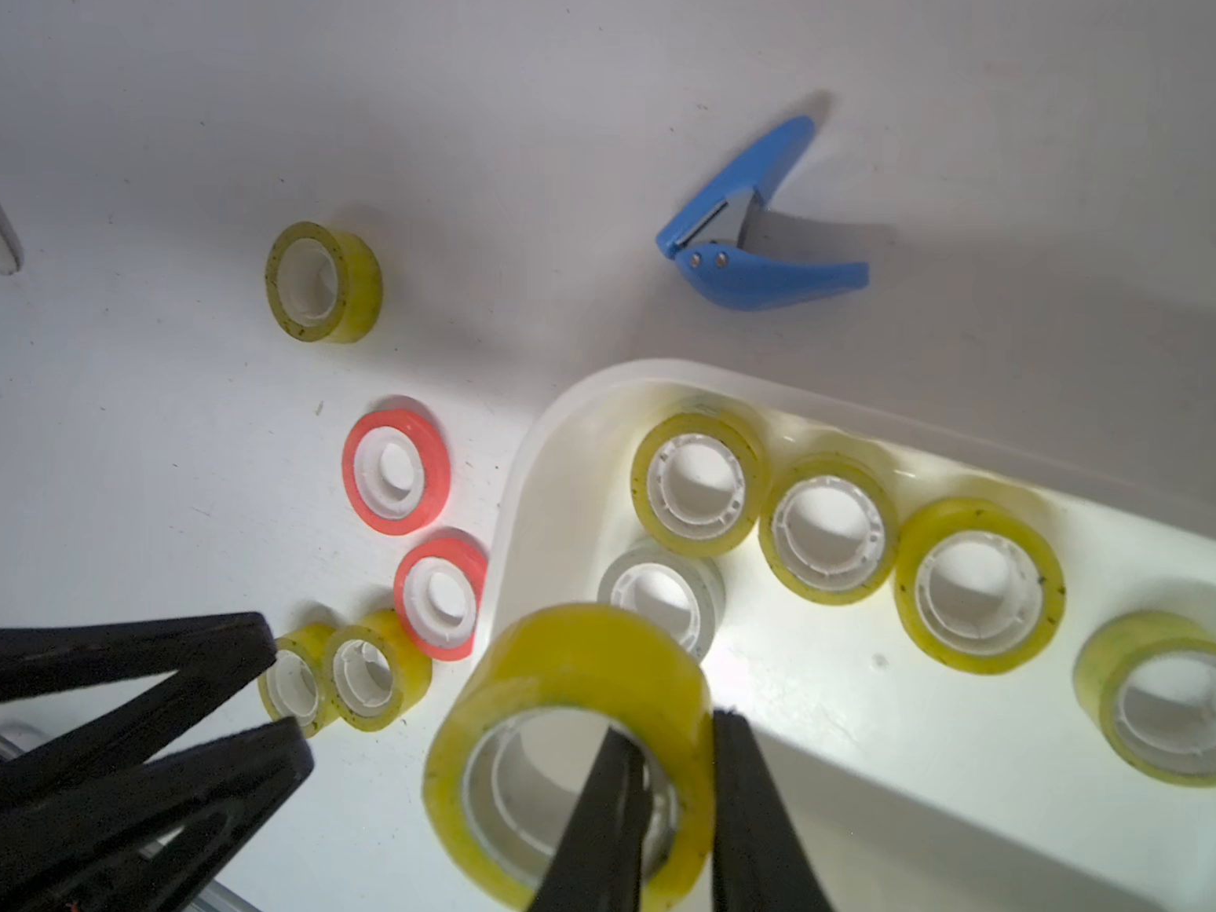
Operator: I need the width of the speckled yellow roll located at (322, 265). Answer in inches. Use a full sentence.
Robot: Side to side, the width of the speckled yellow roll located at (322, 265) is about 2.0 inches.
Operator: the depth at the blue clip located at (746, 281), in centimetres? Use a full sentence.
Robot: The blue clip located at (746, 281) lies at roughly 17.2 centimetres from the camera.
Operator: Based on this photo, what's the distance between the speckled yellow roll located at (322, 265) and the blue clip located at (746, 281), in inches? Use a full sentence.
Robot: The distance from the speckled yellow roll located at (322, 265) to the blue clip located at (746, 281) is 7.8 inches.
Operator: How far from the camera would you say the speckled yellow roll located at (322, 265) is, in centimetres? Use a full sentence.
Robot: The depth of the speckled yellow roll located at (322, 265) is 24.0 centimetres.
